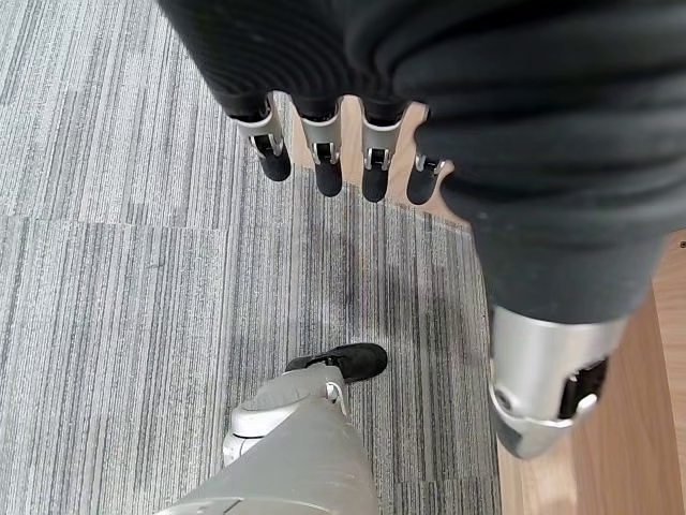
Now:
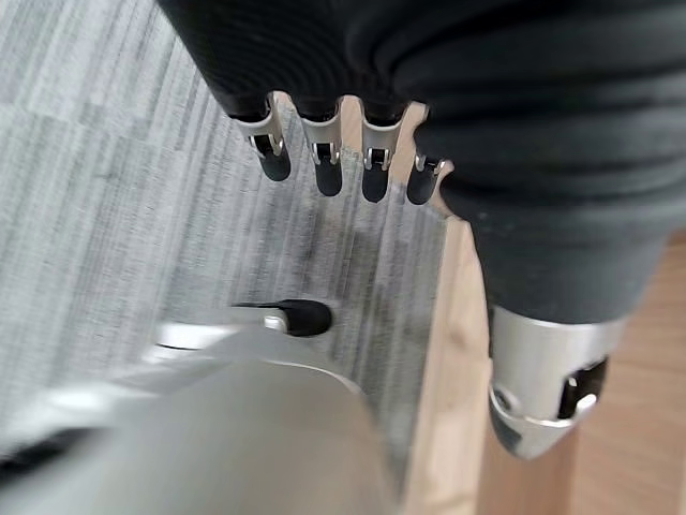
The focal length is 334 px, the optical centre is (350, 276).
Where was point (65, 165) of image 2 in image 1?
[121, 264]
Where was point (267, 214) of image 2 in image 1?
[305, 268]
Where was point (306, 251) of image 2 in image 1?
[346, 296]
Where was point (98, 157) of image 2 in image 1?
[147, 249]
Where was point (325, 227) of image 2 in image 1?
[360, 269]
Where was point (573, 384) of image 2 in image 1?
on the gripper
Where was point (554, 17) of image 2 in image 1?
on the gripper
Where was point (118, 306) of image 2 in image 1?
[187, 383]
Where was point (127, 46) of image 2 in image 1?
[155, 146]
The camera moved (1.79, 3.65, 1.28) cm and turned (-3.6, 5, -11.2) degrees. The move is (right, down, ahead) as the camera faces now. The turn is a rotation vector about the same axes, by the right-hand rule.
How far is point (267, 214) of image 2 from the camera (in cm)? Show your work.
Match in image 1: (305, 268)
Lens distortion: small
Without the rotation = (305, 268) rotated by (3.6, -5, 11.2) degrees = (279, 235)
Shift in y = 235 - 214 = 21 px
Pixels from centre = 235 - 276 = -41 px
Depth = (focal length × move down - pixels from centre × move ahead) / shift = (334 × 3.65 - (-41) × 1.28) / 21 = (1219.1 - (-52.48)) / 21 = 1271.58 / 21 = 60.6 cm
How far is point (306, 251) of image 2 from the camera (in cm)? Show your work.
Match in image 1: (346, 296)
Lens distortion: small
Without the rotation = (346, 296) rotated by (3.6, -5, 11.2) degrees = (315, 271)
Shift in y = 271 - 251 = 20 px
Pixels from centre = 271 - 276 = -5 px
Depth = (focal length × move down - pixels from centre × move ahead) / shift = (334 × 3.65 - (-5) × 1.28) / 20 = (1219.1 - (-6.4)) / 20 = 1225.5 / 20 = 61.3 cm
